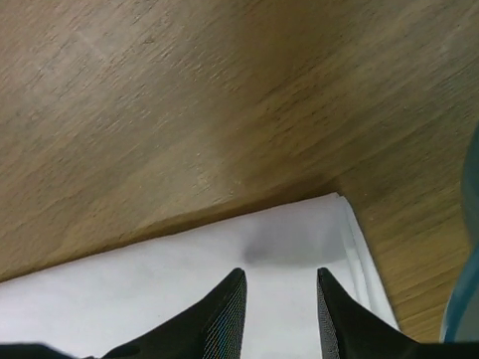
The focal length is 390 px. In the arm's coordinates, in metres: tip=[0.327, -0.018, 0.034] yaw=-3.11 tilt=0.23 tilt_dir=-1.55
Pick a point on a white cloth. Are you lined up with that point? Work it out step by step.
White cloth: at (87, 305)
Where the gripper would land: (280, 244)
Error right in the image ≈ -0.093 m
Error up in the image ≈ -0.035 m
Image right, in the arm's axes = (cos(yaw), sin(yaw)) = (cos(-3.11), sin(-3.11)) = (-1.000, -0.032)
Image up, in the arm's axes = (-sin(yaw), cos(yaw)) = (0.032, -1.000)
Move = error right × image right + error up × image up = -0.093 × (-1.000, -0.032) + (-0.035) × (0.032, -1.000) = (0.092, 0.038) m
Target = tip + move = (0.327, -0.018) + (0.092, 0.038) = (0.419, 0.020) m
Distance to move = √(0.092² + 0.038²) = 0.100 m
Lined up (within 0.02 m)? 0.100 ≥ 0.02, so no
